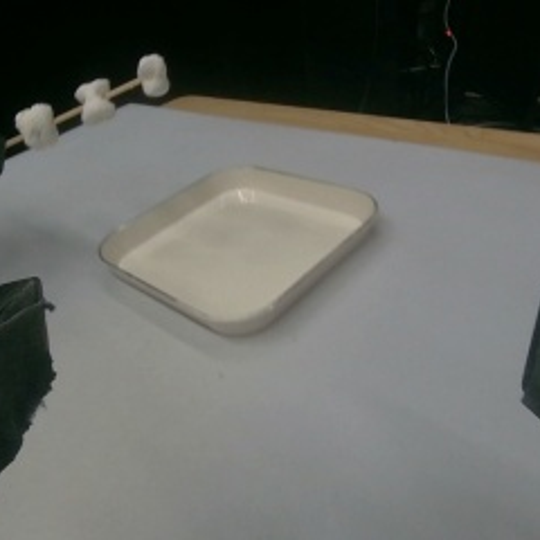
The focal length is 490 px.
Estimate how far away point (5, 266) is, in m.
0.374
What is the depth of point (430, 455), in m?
0.192
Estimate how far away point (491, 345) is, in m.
0.230
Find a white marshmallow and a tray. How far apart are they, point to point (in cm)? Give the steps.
White marshmallow: at (34, 124), depth: about 27.7 cm
Tray: at (237, 241), depth: about 34.2 cm
Offset in the image plane: about 13.2 cm
Depth offset = 34.2 - 27.7 = 6.5 cm
Total distance = sqrt(offset in the image plane^2 + depth offset^2) = sqrt(13.2^2 + 6.5^2) = 14.7 cm
